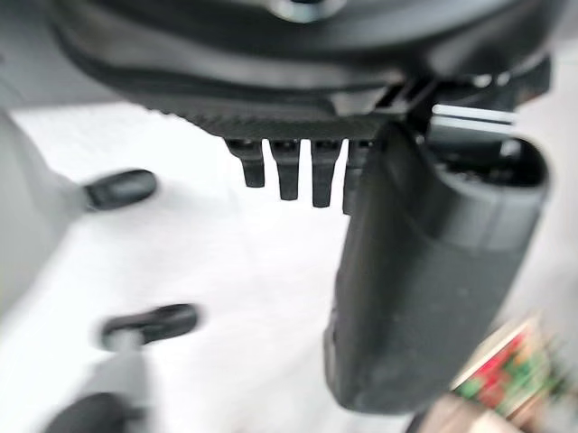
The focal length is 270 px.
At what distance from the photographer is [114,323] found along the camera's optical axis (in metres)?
0.511

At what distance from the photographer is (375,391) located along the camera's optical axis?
0.088 m

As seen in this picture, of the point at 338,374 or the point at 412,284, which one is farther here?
the point at 338,374

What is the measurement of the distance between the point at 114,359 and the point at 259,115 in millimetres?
524

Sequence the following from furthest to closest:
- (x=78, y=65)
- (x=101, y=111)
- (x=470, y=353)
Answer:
1. (x=101, y=111)
2. (x=470, y=353)
3. (x=78, y=65)

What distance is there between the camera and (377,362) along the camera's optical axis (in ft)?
0.263

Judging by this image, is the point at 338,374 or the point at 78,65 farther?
the point at 338,374

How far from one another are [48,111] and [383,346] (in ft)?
2.059

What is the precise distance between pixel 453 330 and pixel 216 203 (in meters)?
0.561

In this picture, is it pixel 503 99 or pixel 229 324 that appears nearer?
pixel 503 99

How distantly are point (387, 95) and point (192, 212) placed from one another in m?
0.556

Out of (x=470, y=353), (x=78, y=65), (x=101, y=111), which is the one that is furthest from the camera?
(x=101, y=111)

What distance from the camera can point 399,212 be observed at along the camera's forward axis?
62mm

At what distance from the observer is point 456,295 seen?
6.3cm

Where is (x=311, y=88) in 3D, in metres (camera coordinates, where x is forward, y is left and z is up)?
(0.058, -0.002, 0.029)

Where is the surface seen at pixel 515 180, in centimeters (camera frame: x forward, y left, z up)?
(6.3, -4.9, 1.0)

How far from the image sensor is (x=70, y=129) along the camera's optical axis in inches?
18.51

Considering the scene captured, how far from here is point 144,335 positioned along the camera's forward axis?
527mm

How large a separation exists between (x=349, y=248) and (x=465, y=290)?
0.032 m

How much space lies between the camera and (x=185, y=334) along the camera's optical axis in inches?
22.21

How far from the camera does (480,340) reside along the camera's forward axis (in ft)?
0.241

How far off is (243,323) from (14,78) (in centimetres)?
53.4

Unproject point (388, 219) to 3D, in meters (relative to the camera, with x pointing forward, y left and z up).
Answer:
(0.065, -0.020, 0.002)
